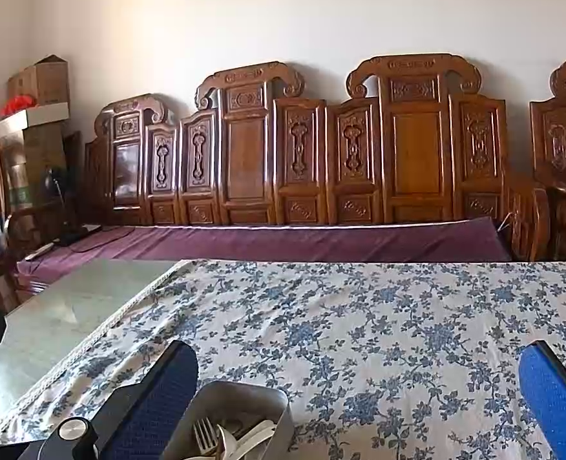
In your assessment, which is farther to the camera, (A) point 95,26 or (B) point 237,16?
(A) point 95,26

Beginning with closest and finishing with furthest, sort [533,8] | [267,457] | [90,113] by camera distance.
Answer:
[267,457] < [533,8] < [90,113]

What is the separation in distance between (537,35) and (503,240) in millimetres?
848

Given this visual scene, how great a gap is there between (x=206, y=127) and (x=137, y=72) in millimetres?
560

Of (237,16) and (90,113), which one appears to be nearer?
(237,16)

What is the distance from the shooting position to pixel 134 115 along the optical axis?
1.912 meters

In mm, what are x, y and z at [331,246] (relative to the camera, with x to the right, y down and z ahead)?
(160, 55, 1324)

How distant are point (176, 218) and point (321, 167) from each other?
749 mm

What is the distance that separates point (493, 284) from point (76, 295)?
3.280 feet

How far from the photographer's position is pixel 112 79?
6.401ft

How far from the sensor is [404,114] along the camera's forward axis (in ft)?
4.695

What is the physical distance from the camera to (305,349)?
0.622 m

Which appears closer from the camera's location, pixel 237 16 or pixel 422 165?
pixel 422 165

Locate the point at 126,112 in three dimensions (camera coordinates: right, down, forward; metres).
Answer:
(-0.845, -0.609, 1.927)

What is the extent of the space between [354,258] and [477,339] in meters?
0.650

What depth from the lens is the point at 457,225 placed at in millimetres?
1339

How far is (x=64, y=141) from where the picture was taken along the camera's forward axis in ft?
6.893

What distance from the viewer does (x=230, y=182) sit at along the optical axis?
1.740 metres

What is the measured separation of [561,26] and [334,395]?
1.568 meters

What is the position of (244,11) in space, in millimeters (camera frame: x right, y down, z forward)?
(-210, -970, 1591)

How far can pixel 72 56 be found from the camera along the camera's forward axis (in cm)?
201.3

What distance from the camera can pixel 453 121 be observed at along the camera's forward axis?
4.458ft

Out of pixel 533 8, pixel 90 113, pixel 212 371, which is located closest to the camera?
pixel 212 371
